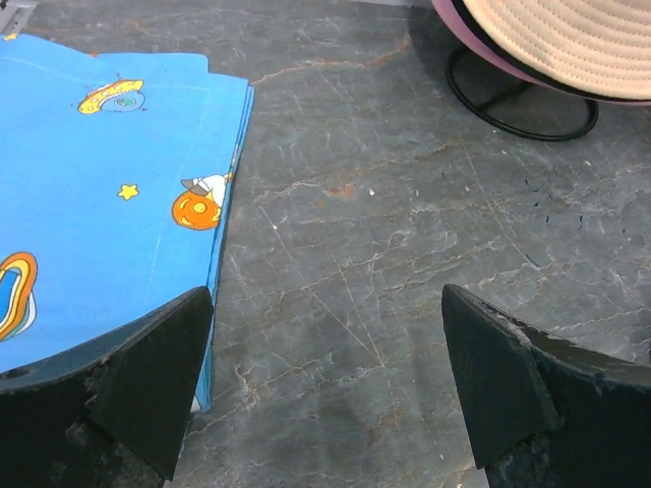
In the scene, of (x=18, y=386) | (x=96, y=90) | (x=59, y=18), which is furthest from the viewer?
(x=59, y=18)

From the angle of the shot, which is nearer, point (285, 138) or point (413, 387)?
point (413, 387)

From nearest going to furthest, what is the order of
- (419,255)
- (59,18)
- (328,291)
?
(328,291) → (419,255) → (59,18)

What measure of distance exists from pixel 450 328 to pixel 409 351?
0.082 m

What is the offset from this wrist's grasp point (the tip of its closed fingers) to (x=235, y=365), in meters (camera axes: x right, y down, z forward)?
(-0.047, 0.043, 0.053)

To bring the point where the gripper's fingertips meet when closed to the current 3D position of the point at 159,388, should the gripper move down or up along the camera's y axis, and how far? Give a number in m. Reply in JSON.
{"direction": "down", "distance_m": 0.019}

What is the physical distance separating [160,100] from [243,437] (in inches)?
9.34

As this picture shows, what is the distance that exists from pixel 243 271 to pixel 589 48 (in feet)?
0.840

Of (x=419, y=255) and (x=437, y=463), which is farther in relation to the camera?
(x=419, y=255)

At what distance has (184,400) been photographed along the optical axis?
120mm

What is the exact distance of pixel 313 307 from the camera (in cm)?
22.5

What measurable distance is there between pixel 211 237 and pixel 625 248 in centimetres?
28.0

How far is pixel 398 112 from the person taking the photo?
0.327 m

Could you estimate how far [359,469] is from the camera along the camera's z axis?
7.21 inches

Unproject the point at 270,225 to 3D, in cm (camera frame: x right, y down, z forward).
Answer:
(-3.9, -1.1, 25.1)

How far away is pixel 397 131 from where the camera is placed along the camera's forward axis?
31.4cm

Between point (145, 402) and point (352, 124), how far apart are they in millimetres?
261

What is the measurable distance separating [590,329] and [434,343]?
0.100 m

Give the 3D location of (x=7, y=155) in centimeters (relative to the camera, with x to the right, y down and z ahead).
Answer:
(-19.3, -5.3, 23.4)

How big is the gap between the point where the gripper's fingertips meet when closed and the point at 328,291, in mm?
83

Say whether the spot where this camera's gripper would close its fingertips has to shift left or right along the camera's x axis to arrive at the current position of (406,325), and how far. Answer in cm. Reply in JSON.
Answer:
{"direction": "right", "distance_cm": 4.5}

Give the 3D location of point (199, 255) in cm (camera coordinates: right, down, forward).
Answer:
(-7.3, 0.7, 22.0)

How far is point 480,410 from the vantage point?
112 mm

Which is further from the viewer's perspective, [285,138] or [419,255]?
[285,138]

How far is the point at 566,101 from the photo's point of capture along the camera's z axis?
36.6 cm

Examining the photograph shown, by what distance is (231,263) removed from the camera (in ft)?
0.765

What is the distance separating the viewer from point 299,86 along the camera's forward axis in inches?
12.99
